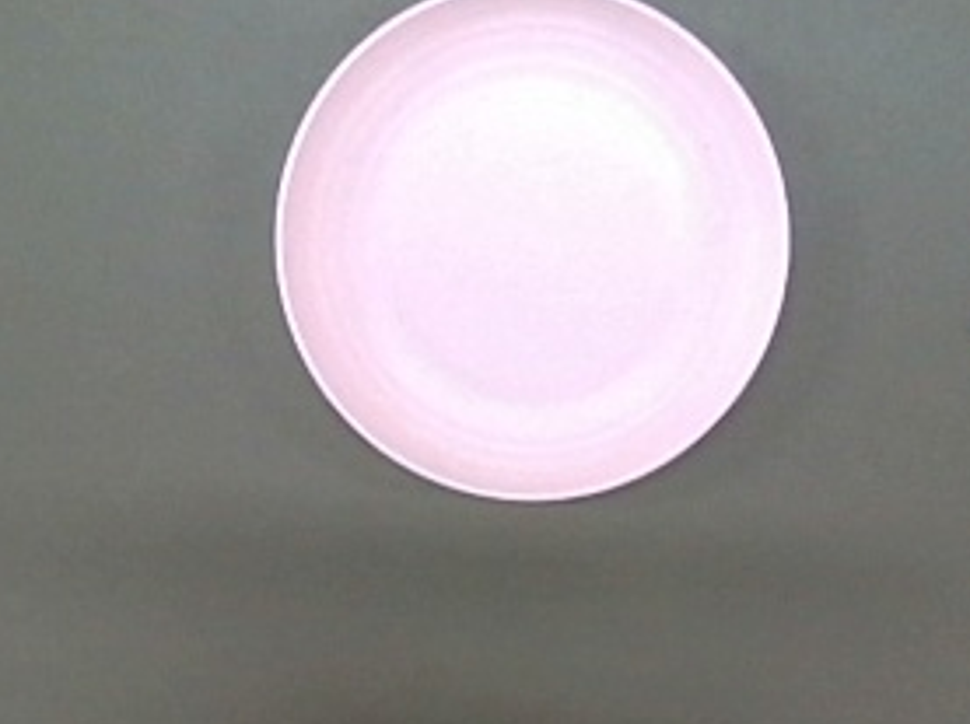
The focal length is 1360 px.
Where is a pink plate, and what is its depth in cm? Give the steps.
Location: (530, 204)
Opposite edges: (278, 239), (786, 239)
Apparent size = 786 − 278 = 508 px
True size ≈ 19.5 cm
Depth = focal length × true size ÷ apparent size = 1360 × 19.5 ÷ 508 = 52.2 cm
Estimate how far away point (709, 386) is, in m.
0.536
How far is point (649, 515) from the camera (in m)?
0.566
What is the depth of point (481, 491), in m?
0.542
